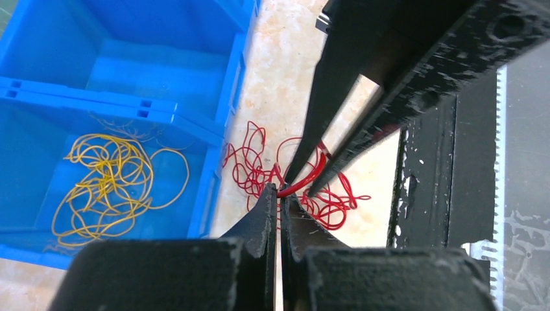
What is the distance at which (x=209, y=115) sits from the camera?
38.3cm

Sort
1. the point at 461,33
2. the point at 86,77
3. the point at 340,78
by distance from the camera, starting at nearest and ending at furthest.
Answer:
the point at 461,33
the point at 340,78
the point at 86,77

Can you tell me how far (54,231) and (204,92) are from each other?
25.5cm

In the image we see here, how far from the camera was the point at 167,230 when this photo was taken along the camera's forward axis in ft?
1.127

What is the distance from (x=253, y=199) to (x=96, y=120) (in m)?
0.195

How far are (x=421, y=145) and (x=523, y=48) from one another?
314 mm

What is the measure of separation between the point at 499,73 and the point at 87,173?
57.8 cm

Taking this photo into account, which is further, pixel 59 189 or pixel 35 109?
pixel 59 189

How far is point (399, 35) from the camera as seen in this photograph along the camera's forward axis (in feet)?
0.349

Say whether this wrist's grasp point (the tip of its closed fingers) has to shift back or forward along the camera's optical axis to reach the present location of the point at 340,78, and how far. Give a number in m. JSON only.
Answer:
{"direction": "back", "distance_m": 0.039}

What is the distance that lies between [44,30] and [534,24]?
0.433m

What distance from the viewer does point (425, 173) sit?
359mm

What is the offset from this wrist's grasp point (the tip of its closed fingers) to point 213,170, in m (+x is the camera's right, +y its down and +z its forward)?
(-0.074, -0.003, 0.161)

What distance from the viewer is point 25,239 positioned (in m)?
0.276

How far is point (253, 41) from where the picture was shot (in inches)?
16.31

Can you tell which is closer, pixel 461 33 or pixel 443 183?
pixel 461 33

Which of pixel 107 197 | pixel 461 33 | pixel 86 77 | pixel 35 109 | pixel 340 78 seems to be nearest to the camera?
pixel 461 33

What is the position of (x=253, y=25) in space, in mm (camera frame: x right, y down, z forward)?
(-36, -180, 386)

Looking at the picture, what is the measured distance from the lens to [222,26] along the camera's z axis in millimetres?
345

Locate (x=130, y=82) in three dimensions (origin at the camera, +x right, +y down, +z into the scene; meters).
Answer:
(-0.213, -0.104, 0.396)

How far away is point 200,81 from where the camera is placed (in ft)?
1.300

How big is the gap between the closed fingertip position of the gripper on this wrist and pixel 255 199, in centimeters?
21.2

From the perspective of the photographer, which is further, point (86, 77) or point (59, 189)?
point (86, 77)

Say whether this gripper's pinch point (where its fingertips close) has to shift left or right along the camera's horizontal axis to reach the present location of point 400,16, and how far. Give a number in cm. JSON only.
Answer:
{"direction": "right", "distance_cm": 4.4}

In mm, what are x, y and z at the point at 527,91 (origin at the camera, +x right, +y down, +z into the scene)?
(343, -89, 382)

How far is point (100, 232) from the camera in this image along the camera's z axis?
1.113ft

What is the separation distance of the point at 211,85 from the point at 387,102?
12.80 inches
